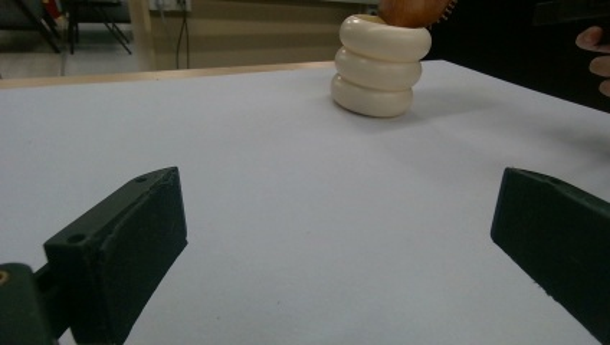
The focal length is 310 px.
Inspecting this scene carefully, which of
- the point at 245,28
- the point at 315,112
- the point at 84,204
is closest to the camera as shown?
the point at 84,204

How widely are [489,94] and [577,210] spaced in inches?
20.31

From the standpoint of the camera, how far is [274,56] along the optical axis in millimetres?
1734

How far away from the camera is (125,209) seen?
6.6 centimetres

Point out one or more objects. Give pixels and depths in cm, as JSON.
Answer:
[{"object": "cup", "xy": [380, 66], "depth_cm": 34.3}]

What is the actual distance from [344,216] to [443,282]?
74mm

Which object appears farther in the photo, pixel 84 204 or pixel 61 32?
pixel 61 32

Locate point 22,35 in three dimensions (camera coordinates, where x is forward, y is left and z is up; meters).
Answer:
(3.063, 2.788, 1.357)

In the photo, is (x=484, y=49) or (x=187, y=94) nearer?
(x=187, y=94)

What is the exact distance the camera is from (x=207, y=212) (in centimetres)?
20.9

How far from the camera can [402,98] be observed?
367 millimetres

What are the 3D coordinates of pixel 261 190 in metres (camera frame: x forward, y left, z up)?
(0.235, 0.033, -0.013)

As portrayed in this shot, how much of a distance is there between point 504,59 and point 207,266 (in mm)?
917

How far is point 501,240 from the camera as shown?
0.318 feet

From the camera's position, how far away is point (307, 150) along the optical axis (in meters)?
0.293

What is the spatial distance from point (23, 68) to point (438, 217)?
3195 millimetres

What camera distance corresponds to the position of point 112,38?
11.022 feet

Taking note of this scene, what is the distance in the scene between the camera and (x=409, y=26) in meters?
0.345
